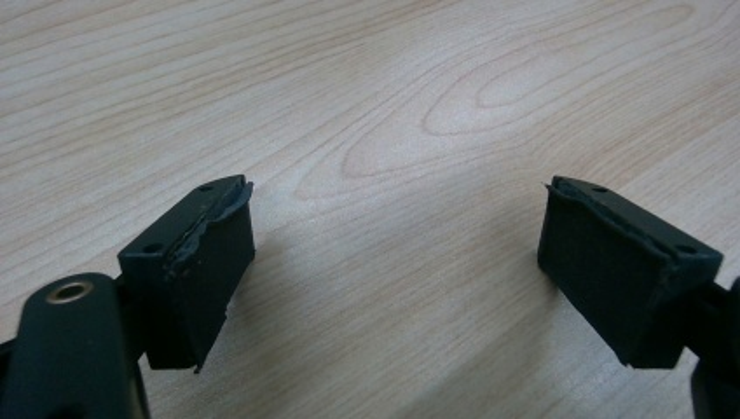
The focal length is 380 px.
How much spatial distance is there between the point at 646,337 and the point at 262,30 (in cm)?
14.7

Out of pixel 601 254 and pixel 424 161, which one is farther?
pixel 424 161

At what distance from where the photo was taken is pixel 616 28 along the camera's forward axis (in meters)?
0.143

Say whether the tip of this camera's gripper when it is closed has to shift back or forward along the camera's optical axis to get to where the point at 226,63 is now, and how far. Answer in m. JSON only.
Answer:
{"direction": "forward", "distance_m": 0.022}

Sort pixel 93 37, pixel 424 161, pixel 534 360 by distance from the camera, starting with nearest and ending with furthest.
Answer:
pixel 534 360, pixel 424 161, pixel 93 37

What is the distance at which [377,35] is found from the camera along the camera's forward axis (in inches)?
5.54

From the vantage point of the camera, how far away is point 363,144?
119 millimetres

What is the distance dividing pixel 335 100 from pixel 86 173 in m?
0.079

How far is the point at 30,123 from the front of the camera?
12.1 cm

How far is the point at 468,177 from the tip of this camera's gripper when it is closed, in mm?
23

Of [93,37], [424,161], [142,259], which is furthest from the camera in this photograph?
[93,37]

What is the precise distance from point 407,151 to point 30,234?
10.9cm

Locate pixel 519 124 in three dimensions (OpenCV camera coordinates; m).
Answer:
(0.048, -0.028, 0.123)

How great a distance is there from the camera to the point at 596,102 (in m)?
0.127

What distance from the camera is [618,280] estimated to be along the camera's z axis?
0.068 metres

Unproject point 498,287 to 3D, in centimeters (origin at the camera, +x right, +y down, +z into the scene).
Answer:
(3.3, 2.0, 9.9)

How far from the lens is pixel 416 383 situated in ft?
0.291

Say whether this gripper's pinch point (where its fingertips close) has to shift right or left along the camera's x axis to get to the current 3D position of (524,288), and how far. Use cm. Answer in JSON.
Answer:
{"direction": "right", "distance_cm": 3.0}

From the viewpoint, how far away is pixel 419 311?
0.314ft

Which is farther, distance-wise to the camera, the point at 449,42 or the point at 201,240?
the point at 449,42

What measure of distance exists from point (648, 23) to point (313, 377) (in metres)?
0.173

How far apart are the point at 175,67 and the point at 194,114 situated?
2.4cm

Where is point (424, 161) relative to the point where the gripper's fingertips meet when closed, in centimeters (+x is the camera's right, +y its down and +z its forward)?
(0.7, -1.7, 0.4)

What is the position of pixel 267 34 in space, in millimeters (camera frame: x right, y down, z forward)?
(-38, -66, 141)

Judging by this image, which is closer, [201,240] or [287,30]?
[201,240]

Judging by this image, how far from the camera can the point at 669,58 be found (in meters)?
0.136

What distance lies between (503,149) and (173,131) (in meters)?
0.104
